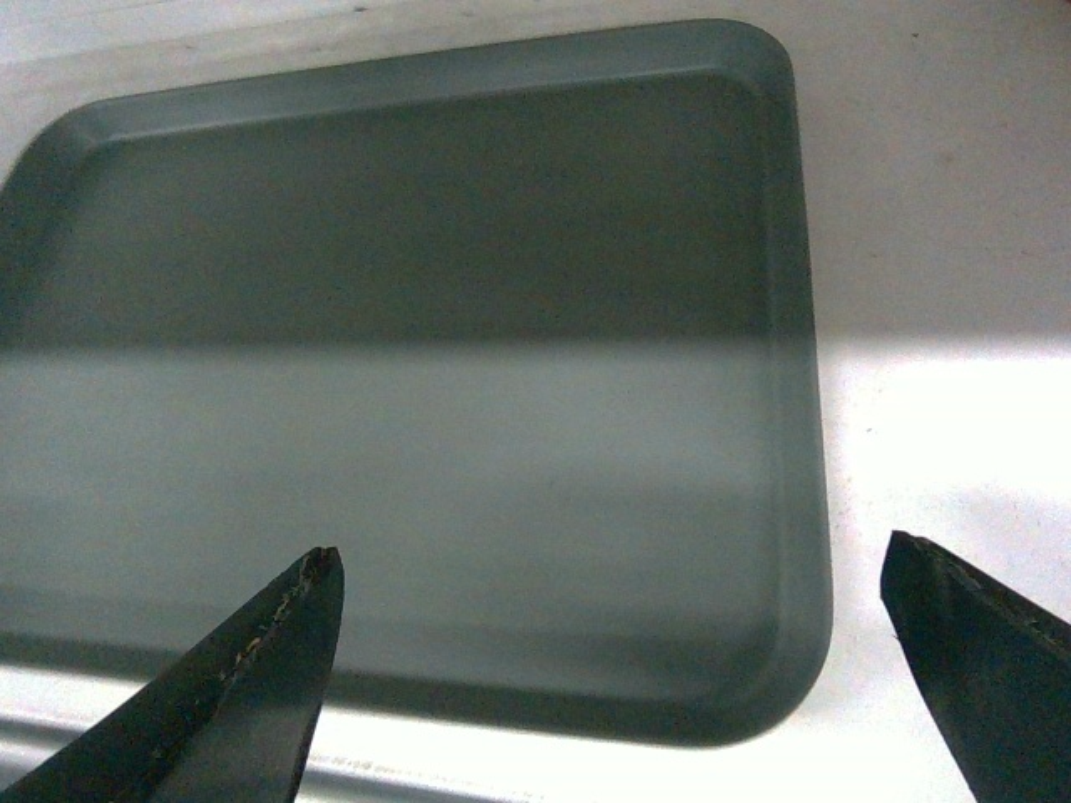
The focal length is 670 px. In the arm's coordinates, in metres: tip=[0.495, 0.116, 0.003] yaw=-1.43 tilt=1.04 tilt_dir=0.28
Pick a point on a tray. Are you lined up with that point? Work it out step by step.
Tray: pixel (420, 335)
Spot straight below the gripper: (653, 645)
Gap right in the picture ≈ -0.071 m
Gap up in the picture ≈ 0.101 m
Picture right, in the arm's axes = (cos(yaw), sin(yaw)) = (cos(-1.43), sin(-1.43)) = (0.140, -0.990)
Picture up, in the arm's axes = (-sin(yaw), cos(yaw)) = (0.990, 0.140)
Move = gap right × picture right + gap up × picture up = -0.071 × (0.140, -0.990) + 0.101 × (0.990, 0.140) = (0.090, 0.084) m
Goal = tip + move = (0.495, 0.116) + (0.090, 0.084) = (0.585, 0.200) m
Distance to move = √(0.090² + 0.084²) = 0.123 m
Lined up (within 0.02 m)? 0.123 ≥ 0.02, so no
